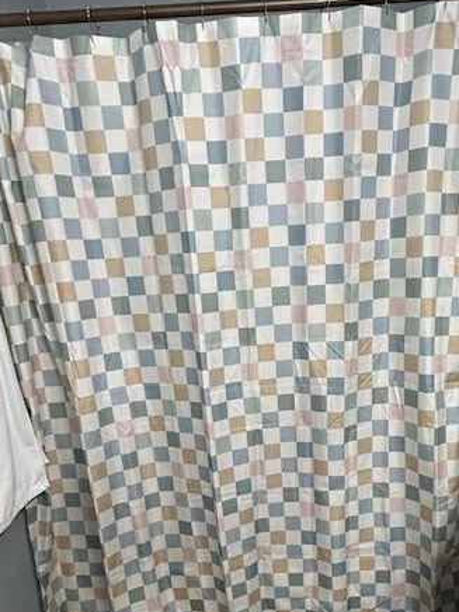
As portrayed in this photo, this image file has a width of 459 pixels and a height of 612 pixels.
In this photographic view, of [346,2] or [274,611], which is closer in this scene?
[346,2]

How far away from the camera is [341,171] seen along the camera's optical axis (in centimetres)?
131

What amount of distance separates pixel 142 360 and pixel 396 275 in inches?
28.8

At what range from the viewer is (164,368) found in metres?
1.45

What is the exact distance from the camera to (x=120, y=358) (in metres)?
1.46

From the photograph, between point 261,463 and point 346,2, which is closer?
point 346,2

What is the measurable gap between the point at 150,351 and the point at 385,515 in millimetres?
857

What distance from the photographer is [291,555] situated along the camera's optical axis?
1.48 metres

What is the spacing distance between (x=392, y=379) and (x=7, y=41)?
1.46 meters

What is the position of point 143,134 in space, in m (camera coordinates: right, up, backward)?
(-0.20, 0.40, -1.37)

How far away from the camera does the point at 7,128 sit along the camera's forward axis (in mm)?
1383

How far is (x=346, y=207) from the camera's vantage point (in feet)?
4.33

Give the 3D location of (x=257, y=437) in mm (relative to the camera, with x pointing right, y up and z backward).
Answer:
(84, -390, -1437)

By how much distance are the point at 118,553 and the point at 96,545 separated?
0.11m

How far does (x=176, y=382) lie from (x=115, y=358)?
0.18 meters

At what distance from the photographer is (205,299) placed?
1.35 m

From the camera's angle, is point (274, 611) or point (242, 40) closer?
point (242, 40)

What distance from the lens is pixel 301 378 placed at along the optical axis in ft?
4.58

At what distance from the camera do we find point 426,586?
141 cm

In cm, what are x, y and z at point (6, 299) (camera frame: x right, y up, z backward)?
(-59, 0, -145)

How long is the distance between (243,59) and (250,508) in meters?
1.18
